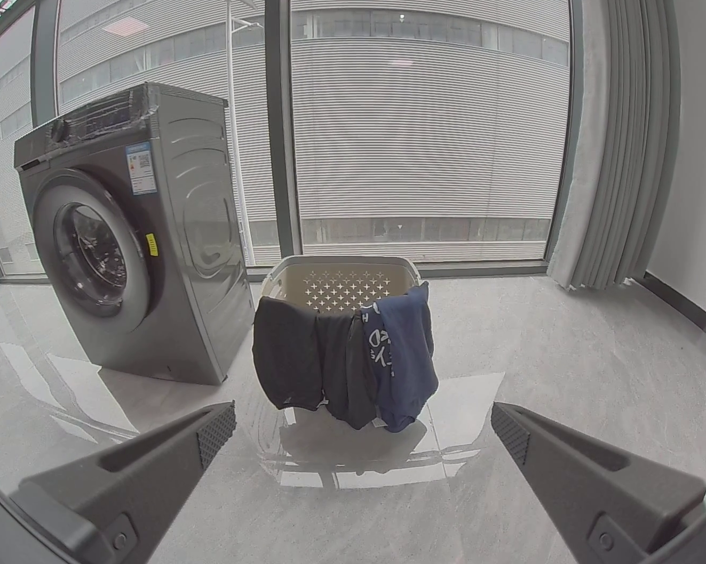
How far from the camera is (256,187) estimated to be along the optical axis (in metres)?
1.23

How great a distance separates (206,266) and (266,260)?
28.13 inches

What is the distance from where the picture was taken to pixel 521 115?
109.8cm

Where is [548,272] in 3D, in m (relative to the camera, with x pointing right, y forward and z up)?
(1.057, 1.308, 0.042)

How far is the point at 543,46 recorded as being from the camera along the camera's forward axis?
2.997 ft

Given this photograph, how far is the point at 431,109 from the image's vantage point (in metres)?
1.10

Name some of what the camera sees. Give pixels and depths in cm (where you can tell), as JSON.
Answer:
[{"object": "grey building", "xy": [420, 102], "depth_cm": 108.4}, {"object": "dark skirting board", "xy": [704, 319]}]

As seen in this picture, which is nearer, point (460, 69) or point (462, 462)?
point (462, 462)

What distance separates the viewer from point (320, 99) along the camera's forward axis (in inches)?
42.21

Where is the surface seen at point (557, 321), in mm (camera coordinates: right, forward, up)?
(873, 1022, -181)

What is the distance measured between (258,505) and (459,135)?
152.2 cm

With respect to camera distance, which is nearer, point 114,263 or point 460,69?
point 114,263

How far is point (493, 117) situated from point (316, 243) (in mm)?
1081

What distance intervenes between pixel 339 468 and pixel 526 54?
180.2 cm

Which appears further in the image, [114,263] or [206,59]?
[206,59]

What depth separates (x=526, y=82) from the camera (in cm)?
101.7

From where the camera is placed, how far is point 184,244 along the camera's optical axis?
0.60 metres

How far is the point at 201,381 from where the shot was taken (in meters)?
0.77
